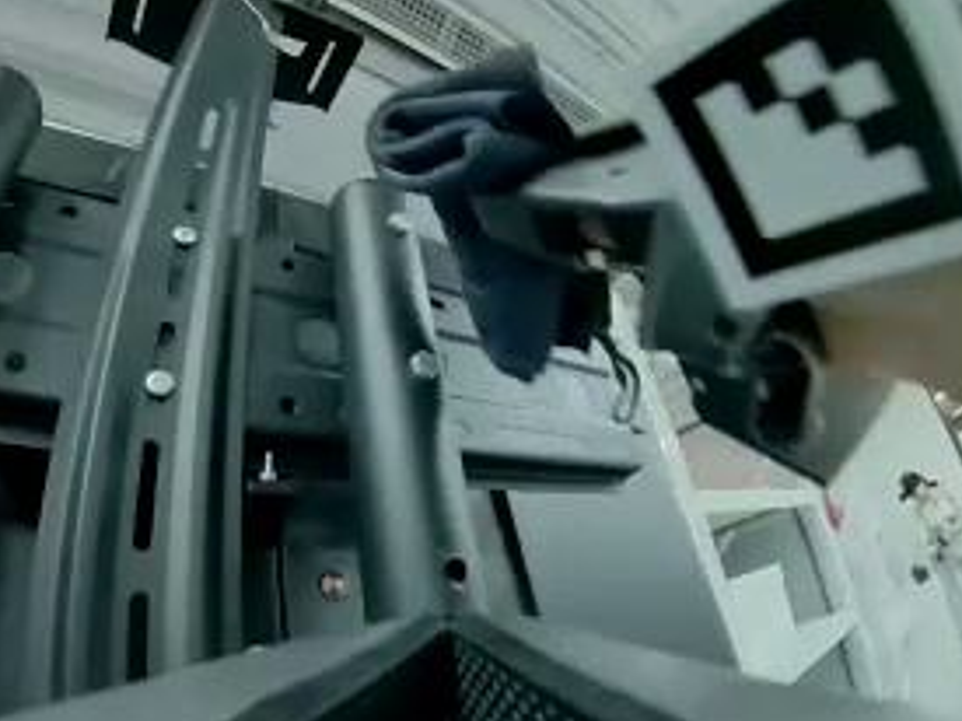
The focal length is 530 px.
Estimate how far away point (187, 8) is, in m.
0.446
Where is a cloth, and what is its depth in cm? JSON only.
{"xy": [484, 127], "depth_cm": 17.9}
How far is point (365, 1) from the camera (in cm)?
115.5
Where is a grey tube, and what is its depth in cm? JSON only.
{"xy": [407, 470], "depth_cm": 20.8}
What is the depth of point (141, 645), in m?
0.154
